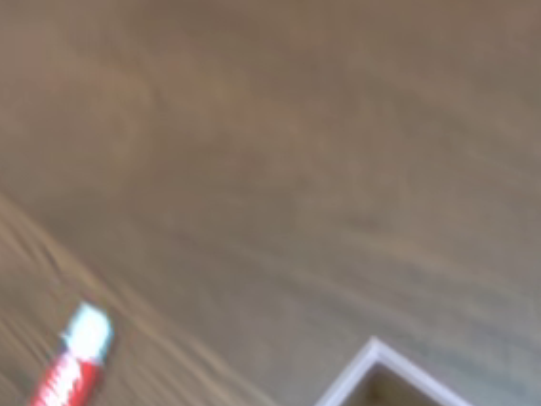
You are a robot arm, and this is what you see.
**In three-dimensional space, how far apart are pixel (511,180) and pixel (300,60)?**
approx. 0.165 m

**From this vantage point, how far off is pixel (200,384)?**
approx. 0.335 m

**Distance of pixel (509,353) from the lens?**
approx. 0.318 m

